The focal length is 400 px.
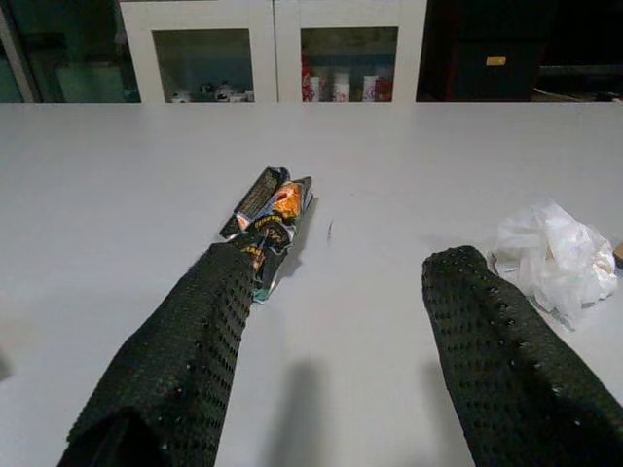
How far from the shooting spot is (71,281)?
0.215 meters

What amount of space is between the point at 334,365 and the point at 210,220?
0.504 feet

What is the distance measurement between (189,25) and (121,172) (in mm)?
715

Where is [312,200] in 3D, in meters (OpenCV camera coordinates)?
(0.003, -0.021, 0.306)

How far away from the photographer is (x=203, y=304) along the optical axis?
70mm

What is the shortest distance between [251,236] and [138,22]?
94.2 centimetres

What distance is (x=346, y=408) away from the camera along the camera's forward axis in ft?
0.474

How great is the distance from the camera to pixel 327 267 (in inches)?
8.88

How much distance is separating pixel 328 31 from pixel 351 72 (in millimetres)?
118

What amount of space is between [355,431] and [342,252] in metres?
0.117

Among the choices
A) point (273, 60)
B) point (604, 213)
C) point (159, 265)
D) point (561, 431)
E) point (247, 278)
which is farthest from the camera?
point (273, 60)

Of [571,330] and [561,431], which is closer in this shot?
[561,431]

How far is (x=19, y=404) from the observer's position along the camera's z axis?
14.7cm

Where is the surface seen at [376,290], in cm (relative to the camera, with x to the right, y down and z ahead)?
(3.5, 3.3, 20.5)

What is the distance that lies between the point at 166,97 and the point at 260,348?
99.5cm

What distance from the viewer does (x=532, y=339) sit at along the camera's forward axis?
0.209 ft

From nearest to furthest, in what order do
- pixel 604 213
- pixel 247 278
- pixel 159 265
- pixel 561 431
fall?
pixel 561 431
pixel 247 278
pixel 159 265
pixel 604 213

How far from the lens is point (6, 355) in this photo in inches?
6.64

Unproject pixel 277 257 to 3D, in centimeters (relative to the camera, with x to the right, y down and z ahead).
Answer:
(-1.7, 1.6, 20.9)

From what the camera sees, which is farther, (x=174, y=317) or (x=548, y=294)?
(x=548, y=294)

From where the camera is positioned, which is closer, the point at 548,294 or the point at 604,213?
the point at 548,294

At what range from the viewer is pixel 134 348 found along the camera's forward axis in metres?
0.062

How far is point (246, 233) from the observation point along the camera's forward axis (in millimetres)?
231
